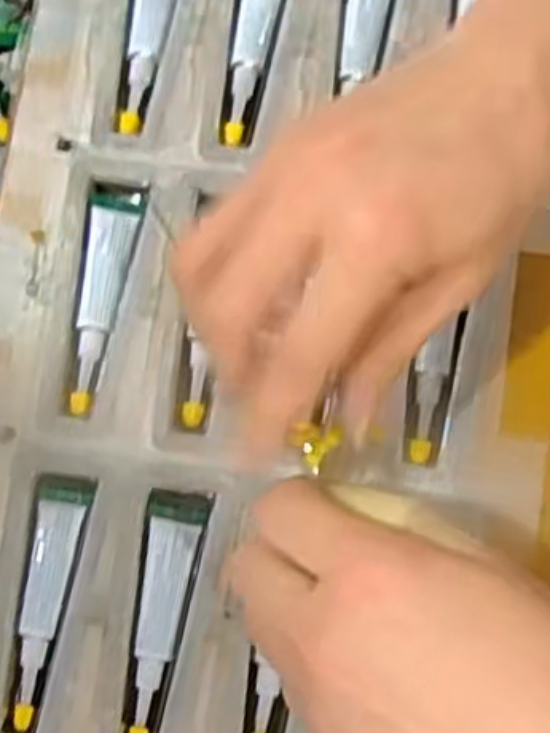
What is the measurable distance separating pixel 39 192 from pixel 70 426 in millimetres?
92

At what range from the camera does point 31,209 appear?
39.0 centimetres

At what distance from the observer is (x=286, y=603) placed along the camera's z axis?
27.6 cm

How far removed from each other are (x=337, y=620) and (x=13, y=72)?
0.27m

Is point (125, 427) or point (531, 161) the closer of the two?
point (531, 161)

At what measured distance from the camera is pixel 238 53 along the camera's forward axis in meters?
0.41

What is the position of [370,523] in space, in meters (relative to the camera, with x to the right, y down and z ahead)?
(0.026, 0.043, 0.273)

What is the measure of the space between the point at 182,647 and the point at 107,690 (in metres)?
0.03

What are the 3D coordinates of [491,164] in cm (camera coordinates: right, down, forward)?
(5.8, -5.3, 27.8)

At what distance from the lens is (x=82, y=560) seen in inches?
14.00

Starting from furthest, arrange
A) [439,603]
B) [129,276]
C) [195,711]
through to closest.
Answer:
1. [129,276]
2. [195,711]
3. [439,603]

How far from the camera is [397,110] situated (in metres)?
0.28

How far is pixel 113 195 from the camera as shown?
0.39 meters

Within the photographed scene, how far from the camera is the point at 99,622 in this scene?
13.67 inches

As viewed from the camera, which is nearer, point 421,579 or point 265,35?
point 421,579

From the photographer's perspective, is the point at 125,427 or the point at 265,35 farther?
the point at 265,35

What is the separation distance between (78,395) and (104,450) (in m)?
0.02

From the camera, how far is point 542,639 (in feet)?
0.82

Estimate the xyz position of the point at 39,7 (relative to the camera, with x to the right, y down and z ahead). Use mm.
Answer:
(-94, -142, 415)

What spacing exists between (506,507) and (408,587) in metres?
0.11

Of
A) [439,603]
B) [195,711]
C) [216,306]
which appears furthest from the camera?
[195,711]

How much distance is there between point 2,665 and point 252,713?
89mm

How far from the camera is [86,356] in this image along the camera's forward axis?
14.80 inches
